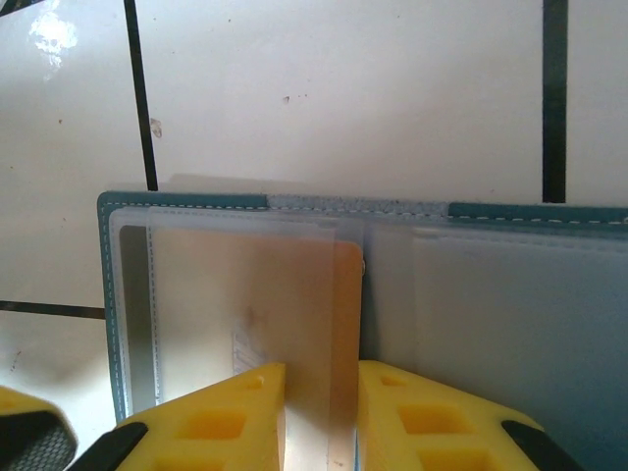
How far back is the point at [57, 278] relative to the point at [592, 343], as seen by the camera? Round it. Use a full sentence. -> The point at [57, 278] sits deeper in the scene than the point at [592, 343], by 6 cm.
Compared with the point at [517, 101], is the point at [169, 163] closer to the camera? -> No.
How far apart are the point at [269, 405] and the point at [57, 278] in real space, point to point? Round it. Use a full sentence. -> From the point at [269, 405] to the point at [57, 278] it is 10 cm.
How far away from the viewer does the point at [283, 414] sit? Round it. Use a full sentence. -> From the lens, the point at [283, 414] is about 8 cm away.
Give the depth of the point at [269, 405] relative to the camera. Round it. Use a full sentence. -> The point at [269, 405] appears at a camera distance of 7 cm.
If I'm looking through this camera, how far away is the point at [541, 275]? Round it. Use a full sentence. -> The z-distance from the camera to the point at [541, 275] is 7 cm.
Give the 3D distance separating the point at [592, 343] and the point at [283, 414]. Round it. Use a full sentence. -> The segment joining the point at [592, 343] and the point at [283, 414] has a length of 6 cm.
